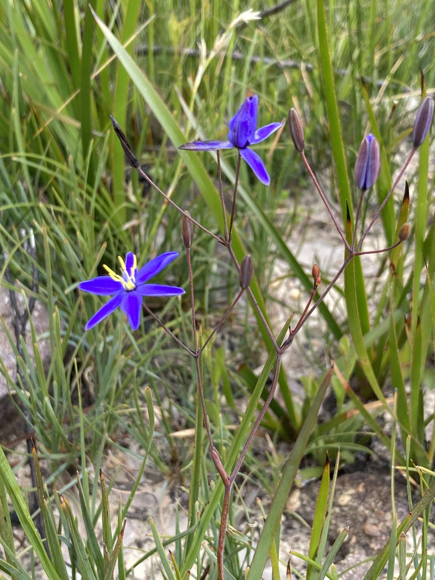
Work out how far the brown seed pod @ (296, 130) is from the camera's viewpoint. In mm, please.
215 millimetres

How far away does the thin wiry stem @ (253, 300) sit from the point where this was shot? In mm, please.
206 millimetres

Depth of the slender branching stem @ (257, 420) from the viewer? In mm, please.
212 millimetres

Check which of the surface at (417, 363) and the reddish-brown stem @ (192, 298) is farther from the camera.
the surface at (417, 363)

What depth does the camera see the purple flower @ (242, 137) at? In mm, please.
205 millimetres

Can you tell how far the surface at (99, 285) is from the camera? In mm, please.
216 millimetres

Could you work out the distance between the reddish-brown stem @ (192, 298) and the thin wiry stem @ (253, 300)? In mm, please.
18 millimetres

